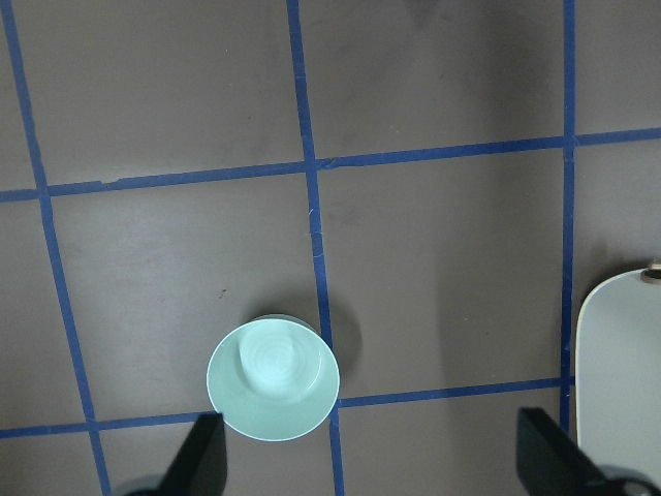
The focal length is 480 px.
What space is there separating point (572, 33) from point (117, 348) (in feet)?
1.681

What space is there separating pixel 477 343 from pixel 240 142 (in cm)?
29.9

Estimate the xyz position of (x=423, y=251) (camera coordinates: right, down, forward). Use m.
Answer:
(0.083, 0.006, 0.454)

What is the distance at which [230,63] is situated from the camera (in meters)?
0.415

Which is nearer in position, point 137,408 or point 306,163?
point 306,163

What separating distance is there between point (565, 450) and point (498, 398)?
397 mm

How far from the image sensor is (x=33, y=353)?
46.5cm

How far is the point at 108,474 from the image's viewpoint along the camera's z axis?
19.47 inches

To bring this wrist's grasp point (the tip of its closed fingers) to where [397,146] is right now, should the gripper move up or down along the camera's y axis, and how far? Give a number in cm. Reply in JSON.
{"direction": "up", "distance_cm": 14.9}

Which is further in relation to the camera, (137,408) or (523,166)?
(137,408)

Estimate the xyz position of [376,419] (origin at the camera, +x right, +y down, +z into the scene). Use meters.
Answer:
(0.041, 0.178, 0.488)

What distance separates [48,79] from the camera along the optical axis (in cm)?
41.4

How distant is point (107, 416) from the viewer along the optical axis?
0.481 m

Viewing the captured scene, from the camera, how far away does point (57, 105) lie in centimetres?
41.9

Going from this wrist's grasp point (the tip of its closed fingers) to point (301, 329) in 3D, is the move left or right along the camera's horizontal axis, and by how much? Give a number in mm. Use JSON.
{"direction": "left", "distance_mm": 45}

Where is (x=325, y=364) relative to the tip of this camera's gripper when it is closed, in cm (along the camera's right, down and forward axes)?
(-2.1, 5.5, 29.9)

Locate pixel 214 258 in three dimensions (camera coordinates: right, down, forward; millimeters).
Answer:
(-116, 13, 450)

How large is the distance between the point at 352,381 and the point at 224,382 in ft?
0.411

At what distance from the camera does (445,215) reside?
1.466ft

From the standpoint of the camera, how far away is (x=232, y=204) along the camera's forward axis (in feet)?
1.445

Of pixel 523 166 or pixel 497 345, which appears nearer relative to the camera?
pixel 523 166

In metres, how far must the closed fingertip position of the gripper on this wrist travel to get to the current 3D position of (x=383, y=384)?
0.333

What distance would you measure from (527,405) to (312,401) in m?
0.221

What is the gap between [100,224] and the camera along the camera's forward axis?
44.1 centimetres

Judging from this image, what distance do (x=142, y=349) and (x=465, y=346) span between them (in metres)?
0.319
